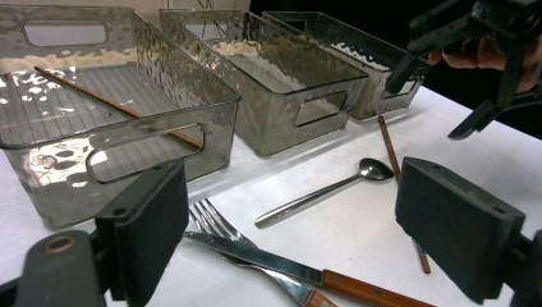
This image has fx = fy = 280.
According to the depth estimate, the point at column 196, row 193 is 24 cm from the camera.
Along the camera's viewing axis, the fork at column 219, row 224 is 22 cm out.
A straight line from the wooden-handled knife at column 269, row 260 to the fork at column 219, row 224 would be 5 cm long.
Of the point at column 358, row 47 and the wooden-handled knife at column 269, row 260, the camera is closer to the wooden-handled knife at column 269, row 260.
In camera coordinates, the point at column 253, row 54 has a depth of 50 cm.
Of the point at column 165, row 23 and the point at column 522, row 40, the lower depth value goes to the point at column 522, row 40.
